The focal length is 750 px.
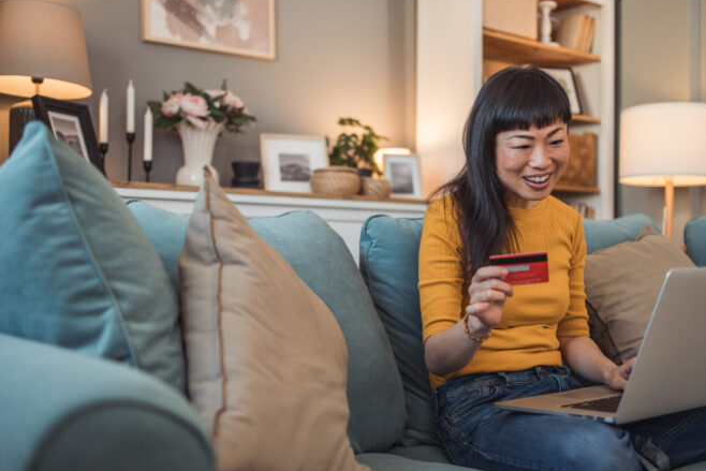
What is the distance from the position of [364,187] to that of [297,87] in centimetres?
63

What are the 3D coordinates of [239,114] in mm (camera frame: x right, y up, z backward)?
(-453, 485, -3030)

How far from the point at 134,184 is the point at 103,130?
10.7 inches

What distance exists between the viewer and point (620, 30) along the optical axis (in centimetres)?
411

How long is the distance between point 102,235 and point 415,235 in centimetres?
85

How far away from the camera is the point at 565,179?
380 cm

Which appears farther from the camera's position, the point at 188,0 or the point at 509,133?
the point at 188,0

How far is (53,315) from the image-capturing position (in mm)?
829

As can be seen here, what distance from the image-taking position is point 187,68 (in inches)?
127

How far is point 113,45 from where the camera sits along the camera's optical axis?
3.05 meters

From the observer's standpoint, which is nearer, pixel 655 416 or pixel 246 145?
pixel 655 416

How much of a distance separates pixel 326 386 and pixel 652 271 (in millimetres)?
1070

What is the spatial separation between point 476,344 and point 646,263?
71 centimetres

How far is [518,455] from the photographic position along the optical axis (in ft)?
3.90

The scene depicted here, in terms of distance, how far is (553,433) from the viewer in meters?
1.16

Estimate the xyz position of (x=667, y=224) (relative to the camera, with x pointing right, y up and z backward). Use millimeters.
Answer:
(1437, 49, -3428)

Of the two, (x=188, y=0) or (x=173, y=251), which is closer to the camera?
(x=173, y=251)

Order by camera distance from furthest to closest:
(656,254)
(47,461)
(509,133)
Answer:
(656,254) → (509,133) → (47,461)

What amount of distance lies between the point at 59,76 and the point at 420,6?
1886 millimetres

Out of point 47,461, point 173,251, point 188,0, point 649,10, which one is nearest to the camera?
point 47,461

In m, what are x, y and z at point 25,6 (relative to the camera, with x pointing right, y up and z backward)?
(-1.11, 0.77, -2.56)

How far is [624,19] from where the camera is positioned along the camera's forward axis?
406cm

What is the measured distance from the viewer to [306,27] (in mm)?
3558
